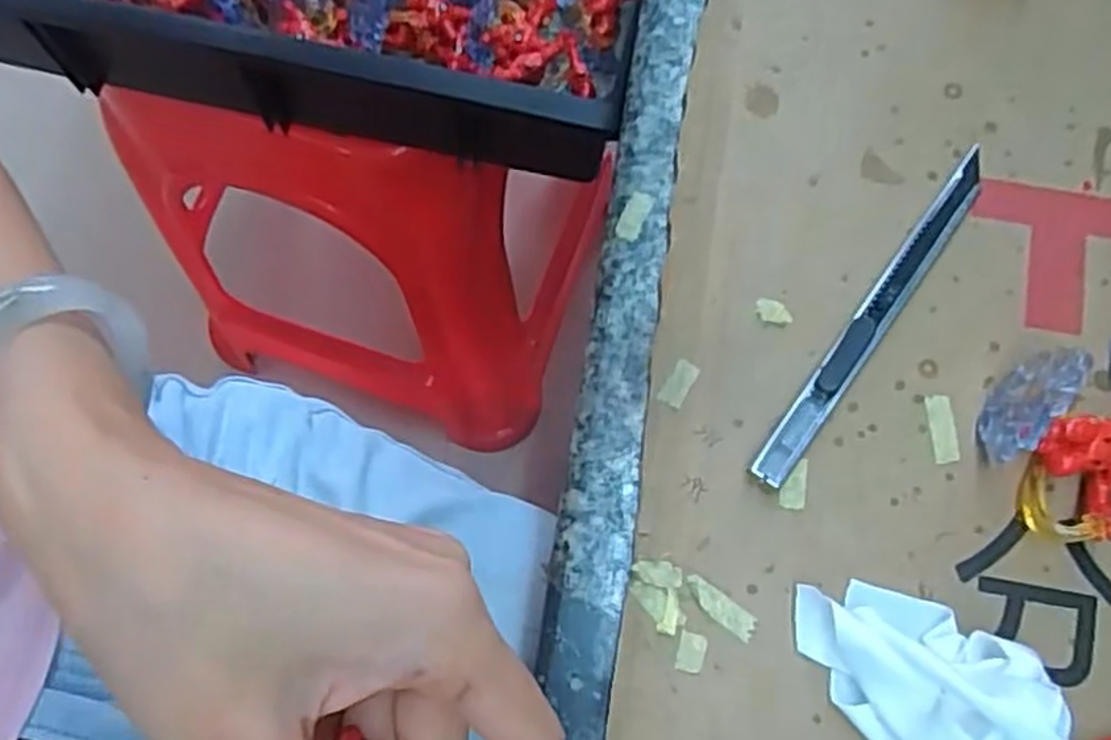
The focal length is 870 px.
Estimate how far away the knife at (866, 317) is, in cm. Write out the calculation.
Edges: (979, 163), (761, 483)
True size across the line of sight ≈ 12.1 cm
Apparent size = √((979 − 761)² + (483 − 163)²) = 387 px
Depth = focal length × true size ÷ apparent size = 870 × 12.1 ÷ 387 = 27.2 cm
